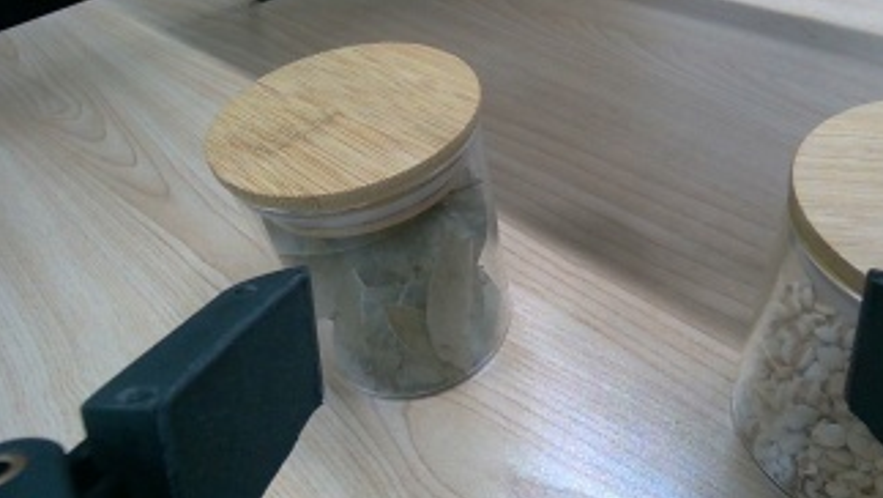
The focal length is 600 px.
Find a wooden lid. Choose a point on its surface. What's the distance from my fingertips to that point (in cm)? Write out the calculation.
Where the fingertips would meet: at (576, 294), depth ~ 11.2 cm
Wooden lid: at (348, 127), depth ~ 13.9 cm
Ahead = object depth - fingertip depth = 13.9 - 11.2 = 2.7 cm
Right of the fingertips ~ -5.1 cm
Down from the fingertips ~ -3.7 cm
Distance = sqrt(ahead**2 + right**2 + down**2) = sqrt(2.7**2 + (-5.1)**2 + (-3.7)**2) = 6.9 cm
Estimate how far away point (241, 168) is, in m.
0.132
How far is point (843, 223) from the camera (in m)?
0.108
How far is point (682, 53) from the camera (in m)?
0.317
